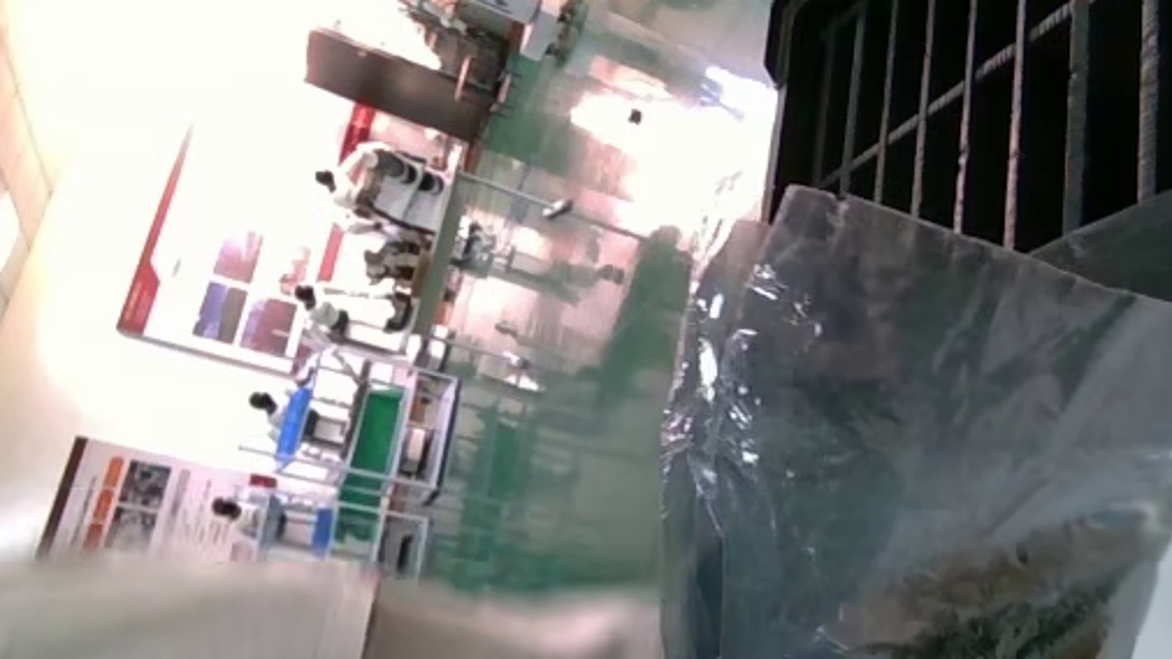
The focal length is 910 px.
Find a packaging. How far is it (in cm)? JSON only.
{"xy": [934, 437], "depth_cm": 17.9}
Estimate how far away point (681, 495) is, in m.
0.176
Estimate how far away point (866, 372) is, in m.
0.179
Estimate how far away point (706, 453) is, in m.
0.175
